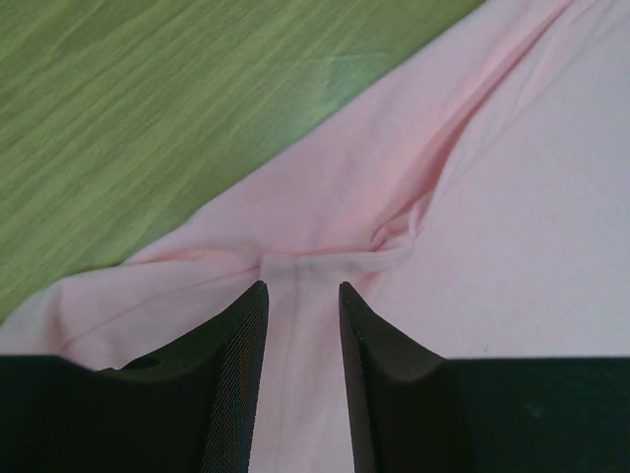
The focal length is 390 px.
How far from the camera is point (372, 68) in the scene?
0.690ft

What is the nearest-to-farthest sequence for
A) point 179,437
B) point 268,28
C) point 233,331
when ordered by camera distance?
point 179,437 → point 233,331 → point 268,28

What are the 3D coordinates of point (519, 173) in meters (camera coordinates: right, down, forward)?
(0.123, -0.042, 0.234)

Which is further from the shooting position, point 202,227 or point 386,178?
point 386,178

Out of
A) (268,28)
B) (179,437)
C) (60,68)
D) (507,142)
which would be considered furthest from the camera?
(507,142)

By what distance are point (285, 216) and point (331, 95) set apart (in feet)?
0.230

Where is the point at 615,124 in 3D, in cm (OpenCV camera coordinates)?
(19.6, -7.7, 25.1)

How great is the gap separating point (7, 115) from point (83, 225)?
5.7 cm

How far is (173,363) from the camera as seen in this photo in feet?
0.238

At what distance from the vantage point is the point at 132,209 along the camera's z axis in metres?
0.184

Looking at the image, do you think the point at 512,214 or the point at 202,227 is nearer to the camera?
the point at 202,227

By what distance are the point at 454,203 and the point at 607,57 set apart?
0.147 meters

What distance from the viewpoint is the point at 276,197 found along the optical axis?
196 mm

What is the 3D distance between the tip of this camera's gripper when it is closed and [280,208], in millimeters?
59

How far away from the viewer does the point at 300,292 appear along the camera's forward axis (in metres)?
0.197

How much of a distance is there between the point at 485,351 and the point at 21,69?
283mm

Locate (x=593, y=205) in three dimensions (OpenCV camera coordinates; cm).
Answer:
(18.0, -2.4, 24.9)

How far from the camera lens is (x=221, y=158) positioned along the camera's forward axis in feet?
0.635

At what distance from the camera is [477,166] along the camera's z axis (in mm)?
228

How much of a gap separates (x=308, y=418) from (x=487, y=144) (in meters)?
0.183

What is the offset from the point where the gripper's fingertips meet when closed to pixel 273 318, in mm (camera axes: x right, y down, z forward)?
(-17, 23, 47)

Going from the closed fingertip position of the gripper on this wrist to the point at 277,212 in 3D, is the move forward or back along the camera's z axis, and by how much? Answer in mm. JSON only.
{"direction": "forward", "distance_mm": 46}

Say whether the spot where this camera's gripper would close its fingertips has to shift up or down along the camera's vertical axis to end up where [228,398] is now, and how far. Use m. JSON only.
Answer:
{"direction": "down", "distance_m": 0.020}

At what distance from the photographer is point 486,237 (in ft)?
0.756

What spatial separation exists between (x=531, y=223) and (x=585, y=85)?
0.097m

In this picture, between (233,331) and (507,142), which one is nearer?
(233,331)

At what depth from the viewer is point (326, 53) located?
8.04 inches
